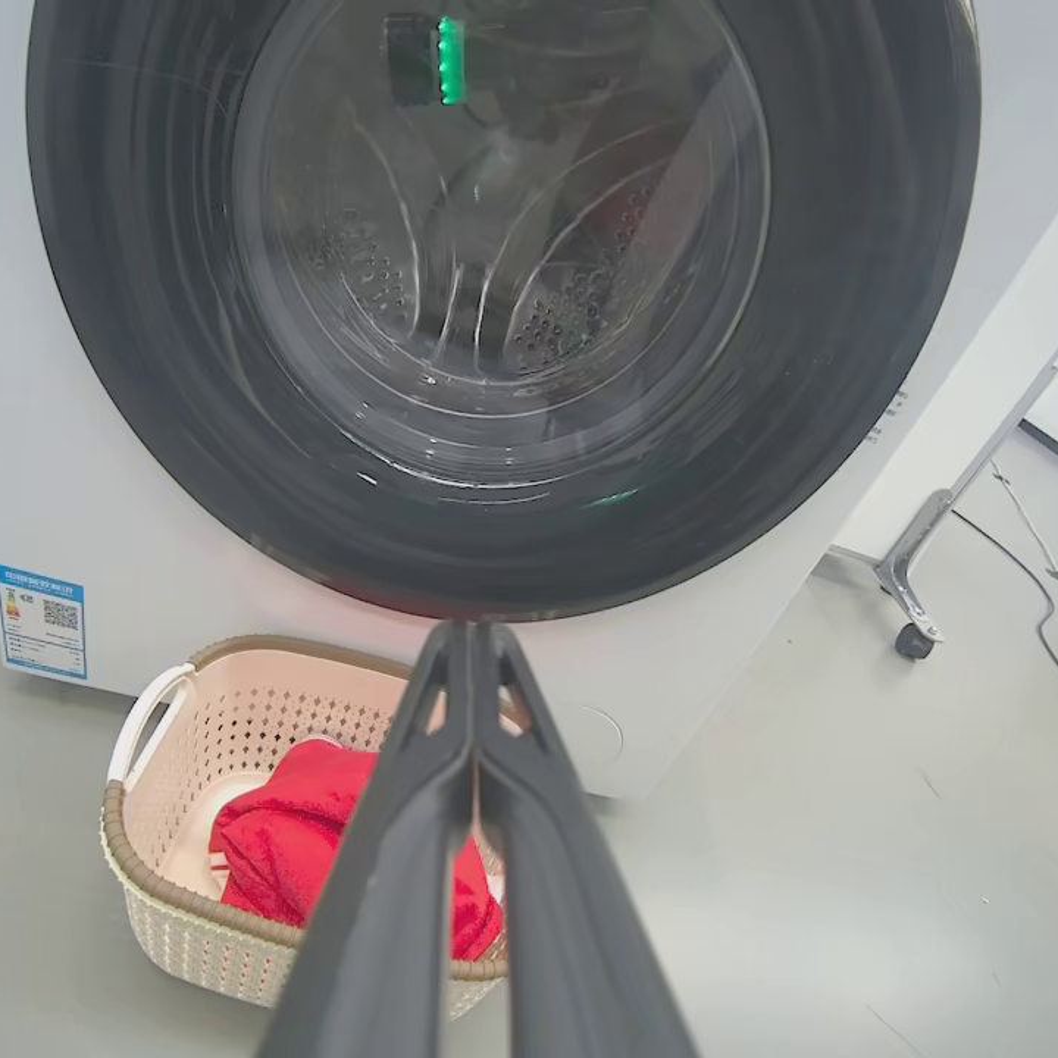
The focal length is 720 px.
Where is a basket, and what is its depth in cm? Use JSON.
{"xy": [268, 692], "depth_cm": 51.0}
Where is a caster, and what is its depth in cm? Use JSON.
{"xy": [914, 644], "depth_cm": 104.5}
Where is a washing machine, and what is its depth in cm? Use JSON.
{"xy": [457, 276], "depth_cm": 42.0}
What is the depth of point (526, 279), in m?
0.42
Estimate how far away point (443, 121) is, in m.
0.37
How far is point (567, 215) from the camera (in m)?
0.40
